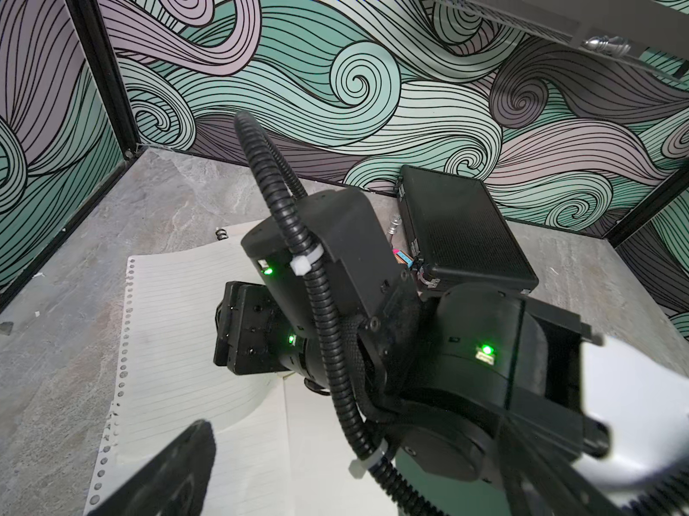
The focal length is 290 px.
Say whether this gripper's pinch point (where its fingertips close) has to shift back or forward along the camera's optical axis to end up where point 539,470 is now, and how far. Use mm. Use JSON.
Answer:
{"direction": "back", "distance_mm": 25}

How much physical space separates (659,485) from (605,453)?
15mm

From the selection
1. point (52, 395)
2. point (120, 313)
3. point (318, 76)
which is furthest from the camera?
point (318, 76)

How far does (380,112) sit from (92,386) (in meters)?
0.594

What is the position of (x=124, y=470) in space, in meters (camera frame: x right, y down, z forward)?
(-0.209, 0.190, 0.279)

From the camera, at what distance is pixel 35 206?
1.456ft

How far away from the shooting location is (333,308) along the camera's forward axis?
11.9 centimetres

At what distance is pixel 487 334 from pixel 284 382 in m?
0.289

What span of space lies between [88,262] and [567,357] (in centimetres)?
53.7

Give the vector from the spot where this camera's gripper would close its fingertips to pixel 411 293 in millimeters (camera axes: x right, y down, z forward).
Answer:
(32, -35, 56)

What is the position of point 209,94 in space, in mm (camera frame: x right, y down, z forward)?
(-259, -293, 570)

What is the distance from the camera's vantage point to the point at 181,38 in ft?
1.669

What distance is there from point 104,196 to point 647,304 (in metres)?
1.063

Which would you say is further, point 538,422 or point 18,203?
point 18,203

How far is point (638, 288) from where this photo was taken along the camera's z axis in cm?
62.2

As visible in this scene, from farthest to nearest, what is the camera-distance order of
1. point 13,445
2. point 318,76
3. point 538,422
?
point 318,76
point 13,445
point 538,422

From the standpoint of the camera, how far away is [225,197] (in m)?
0.549

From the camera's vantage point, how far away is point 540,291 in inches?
21.61

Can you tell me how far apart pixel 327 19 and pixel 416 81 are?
7.26 inches

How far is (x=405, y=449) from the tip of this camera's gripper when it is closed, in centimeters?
4.2

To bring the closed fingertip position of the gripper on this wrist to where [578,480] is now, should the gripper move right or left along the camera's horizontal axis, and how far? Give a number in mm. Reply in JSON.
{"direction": "right", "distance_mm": 50}

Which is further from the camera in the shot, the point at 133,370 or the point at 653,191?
the point at 653,191

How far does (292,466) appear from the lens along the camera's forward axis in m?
0.303

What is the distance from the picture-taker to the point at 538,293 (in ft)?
1.788

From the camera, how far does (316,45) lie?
513mm

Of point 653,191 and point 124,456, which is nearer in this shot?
point 124,456

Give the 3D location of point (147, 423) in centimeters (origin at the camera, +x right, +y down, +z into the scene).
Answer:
(-20.5, 16.2, 30.6)
